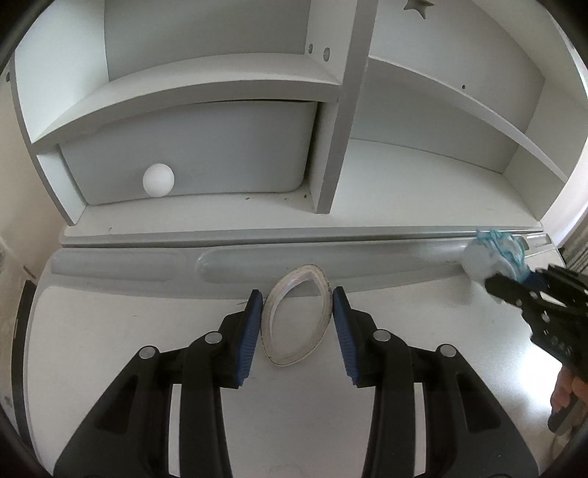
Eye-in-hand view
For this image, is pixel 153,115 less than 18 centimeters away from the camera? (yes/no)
yes
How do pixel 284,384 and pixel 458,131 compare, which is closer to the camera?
pixel 284,384
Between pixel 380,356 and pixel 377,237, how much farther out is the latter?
9.2 centimeters
